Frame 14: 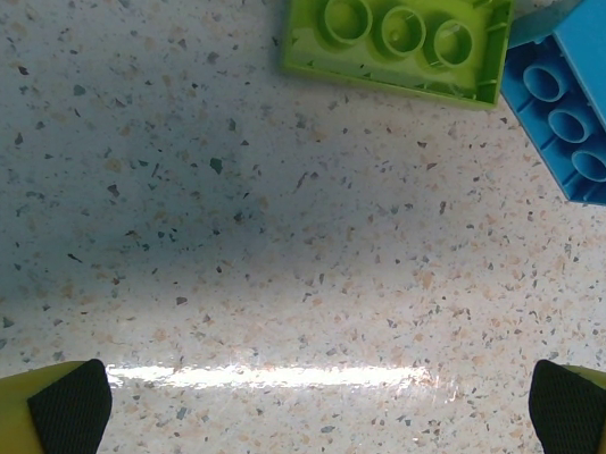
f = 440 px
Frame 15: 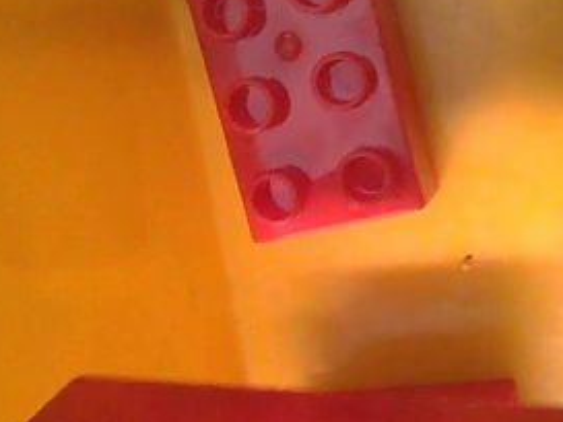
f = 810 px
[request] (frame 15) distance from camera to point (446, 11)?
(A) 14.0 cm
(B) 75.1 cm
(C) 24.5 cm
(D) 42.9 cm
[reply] (A)
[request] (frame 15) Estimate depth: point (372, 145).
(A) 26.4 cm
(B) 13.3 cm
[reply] (B)
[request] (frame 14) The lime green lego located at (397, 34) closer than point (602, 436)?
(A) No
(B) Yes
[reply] (A)
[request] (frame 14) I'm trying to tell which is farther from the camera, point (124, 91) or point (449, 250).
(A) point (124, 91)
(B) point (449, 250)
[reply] (B)
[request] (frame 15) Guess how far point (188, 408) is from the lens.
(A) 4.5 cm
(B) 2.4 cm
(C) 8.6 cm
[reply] (C)
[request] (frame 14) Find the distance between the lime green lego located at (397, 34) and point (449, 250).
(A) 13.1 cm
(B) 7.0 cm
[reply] (B)
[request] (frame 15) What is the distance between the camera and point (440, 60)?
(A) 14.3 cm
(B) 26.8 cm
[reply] (A)
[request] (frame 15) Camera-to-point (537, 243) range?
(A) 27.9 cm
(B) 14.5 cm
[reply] (B)
